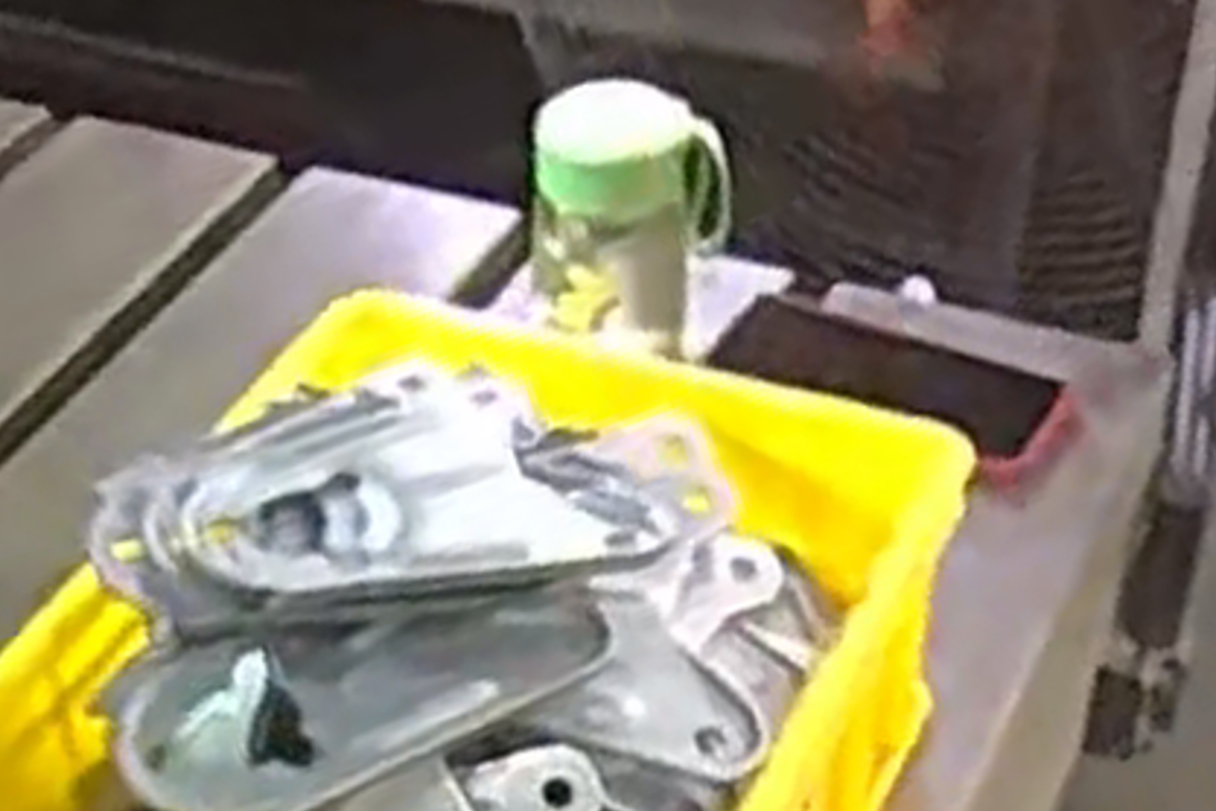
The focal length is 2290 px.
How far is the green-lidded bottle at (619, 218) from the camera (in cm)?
104.5
